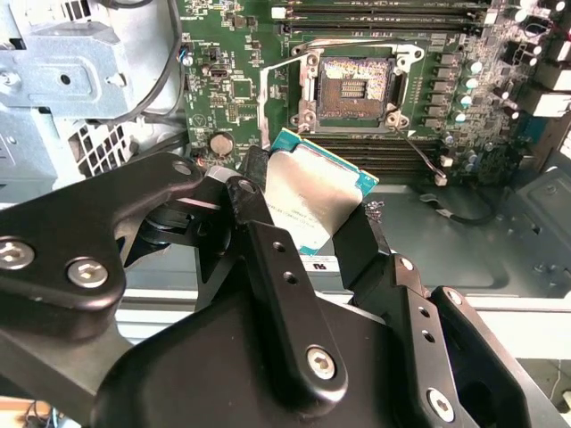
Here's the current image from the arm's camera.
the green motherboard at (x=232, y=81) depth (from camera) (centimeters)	29.1
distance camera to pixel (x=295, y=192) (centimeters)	14.2
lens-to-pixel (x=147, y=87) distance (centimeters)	30.7
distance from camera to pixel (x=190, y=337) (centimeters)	6.3
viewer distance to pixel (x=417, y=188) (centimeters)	34.0
